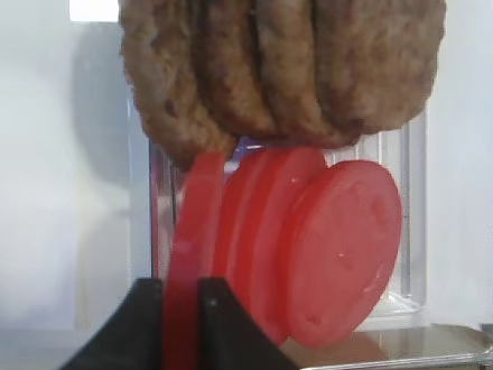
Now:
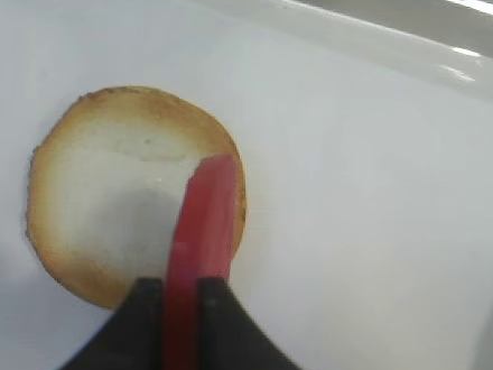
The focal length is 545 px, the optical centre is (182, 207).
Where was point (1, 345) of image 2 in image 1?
out of view
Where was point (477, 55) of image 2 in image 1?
out of view
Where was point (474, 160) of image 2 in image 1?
out of view
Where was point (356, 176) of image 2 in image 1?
out of view
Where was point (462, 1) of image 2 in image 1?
out of view
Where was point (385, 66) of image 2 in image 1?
out of view
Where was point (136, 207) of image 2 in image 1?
out of view
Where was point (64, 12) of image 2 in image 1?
out of view
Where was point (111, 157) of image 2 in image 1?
out of view
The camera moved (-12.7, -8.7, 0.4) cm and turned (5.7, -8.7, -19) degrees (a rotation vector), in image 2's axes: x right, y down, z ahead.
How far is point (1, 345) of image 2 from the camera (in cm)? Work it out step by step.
In image 1: out of view, so can't triangulate
Depth ≈ 25.0 cm
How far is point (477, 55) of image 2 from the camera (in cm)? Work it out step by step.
In image 1: out of view, so can't triangulate
Depth ≈ 23.9 cm
